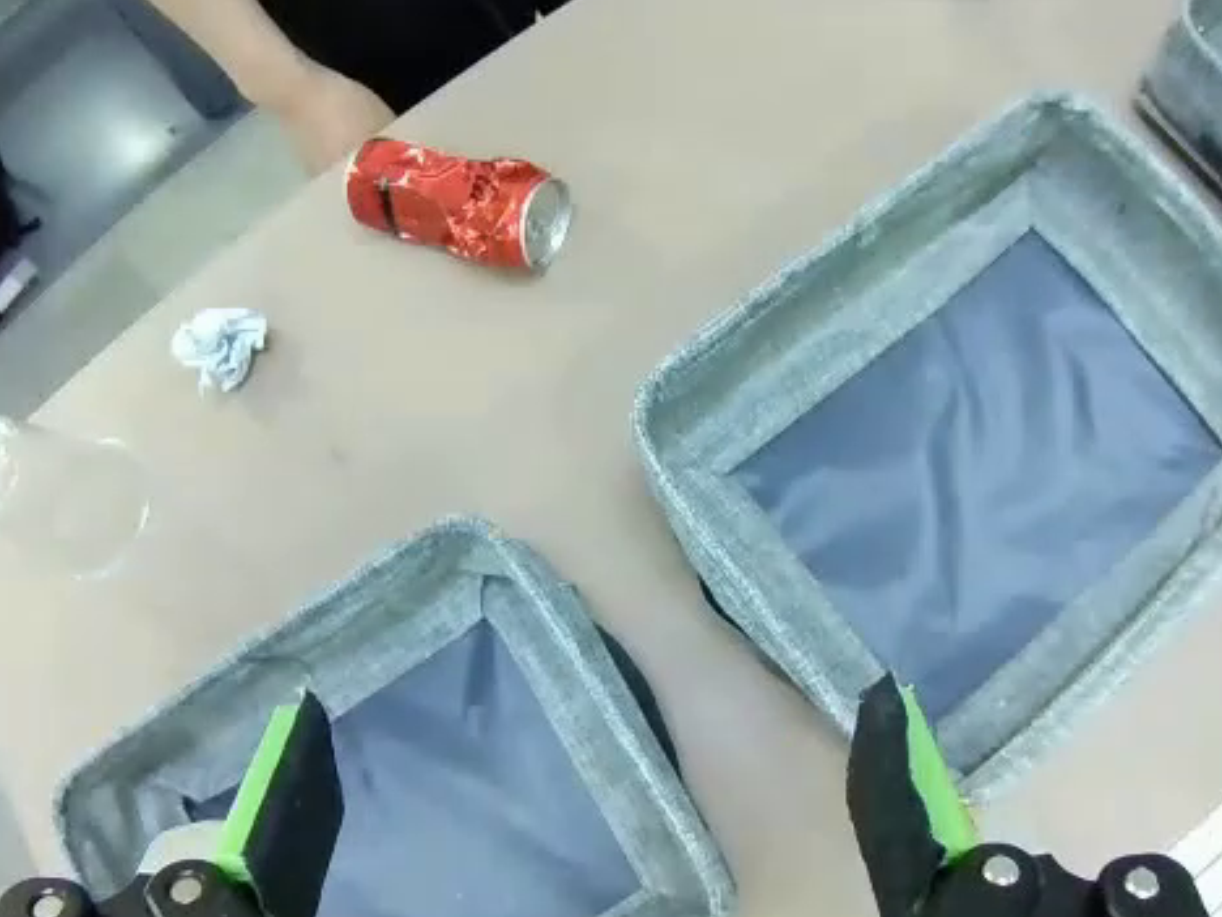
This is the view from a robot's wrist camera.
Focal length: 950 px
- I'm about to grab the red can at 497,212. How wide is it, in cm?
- A gripper closing on the red can at 497,212 needs an opening of about 5.3 cm.
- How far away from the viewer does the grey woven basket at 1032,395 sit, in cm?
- In this image, the depth of the grey woven basket at 1032,395 is roughly 42.6 cm.
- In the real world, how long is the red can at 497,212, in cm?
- The span of the red can at 497,212 along its longest direction is 12.9 cm.
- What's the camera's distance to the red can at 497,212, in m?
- The red can at 497,212 is at a depth of 0.488 m.
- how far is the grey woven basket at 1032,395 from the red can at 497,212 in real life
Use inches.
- The red can at 497,212 and the grey woven basket at 1032,395 sit about 11.5 in from each other.
